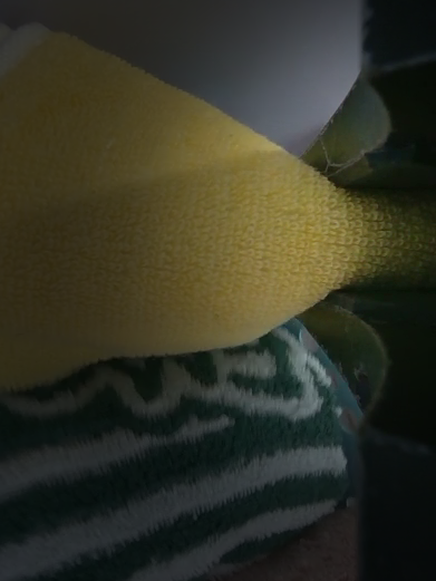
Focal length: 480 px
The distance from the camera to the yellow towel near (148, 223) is 0.091m.
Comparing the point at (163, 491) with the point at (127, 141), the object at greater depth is the point at (163, 491).
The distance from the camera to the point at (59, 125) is 0.094m.
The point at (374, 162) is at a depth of 0.066m.
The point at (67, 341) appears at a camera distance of 0.098m.
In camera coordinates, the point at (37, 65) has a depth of 0.100m.
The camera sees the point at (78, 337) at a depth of 0.097m.
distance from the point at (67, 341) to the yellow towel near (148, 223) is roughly 0.029m
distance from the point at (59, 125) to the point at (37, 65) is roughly 0.018m
